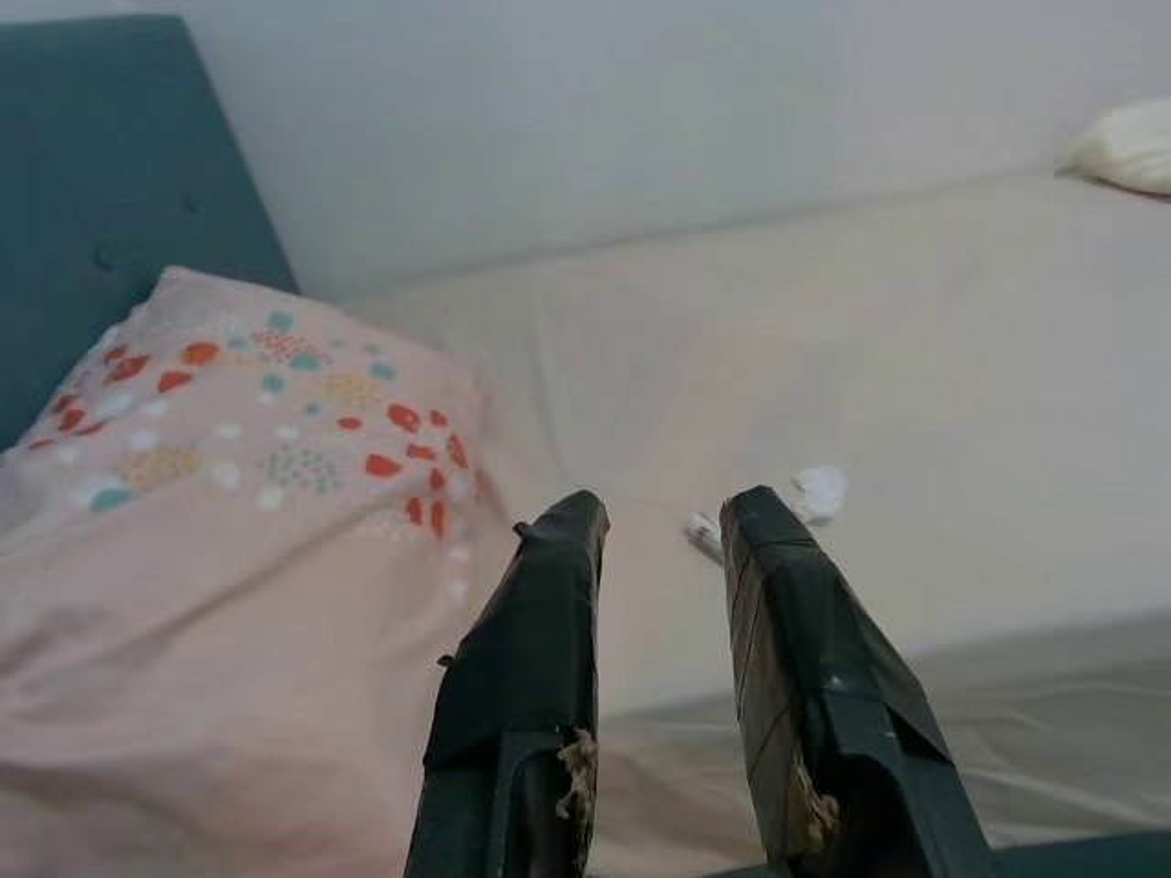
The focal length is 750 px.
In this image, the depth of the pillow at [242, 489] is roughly 50.0 centimetres.
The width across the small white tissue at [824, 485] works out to 3.7 centimetres.
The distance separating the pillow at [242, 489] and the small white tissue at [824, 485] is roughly 45.7 centimetres.
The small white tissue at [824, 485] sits 63.7 centimetres from the camera.
